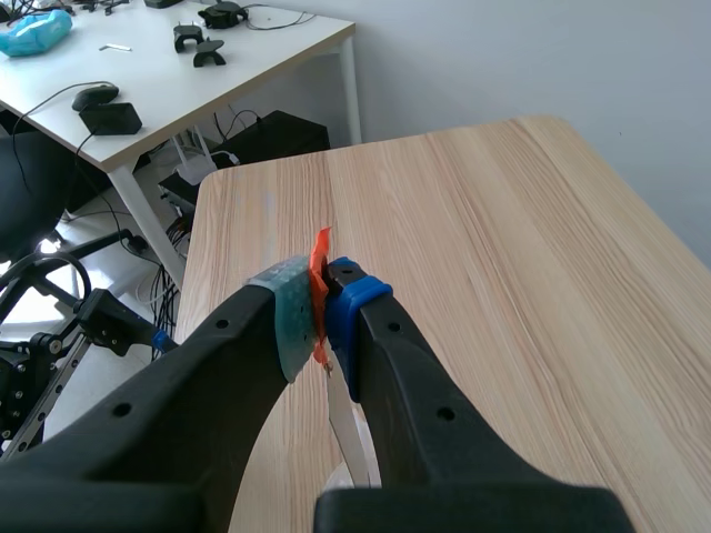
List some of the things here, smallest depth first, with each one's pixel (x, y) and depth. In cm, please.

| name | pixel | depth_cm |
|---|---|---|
| black computer mouse | [102, 93] | 89.7 |
| black plastic part | [207, 50] | 96.8 |
| black plastic part | [182, 33] | 104.0 |
| blue plastic bag | [34, 33] | 112.7 |
| white power adapter | [196, 169] | 113.5 |
| black office chair | [50, 170] | 122.8 |

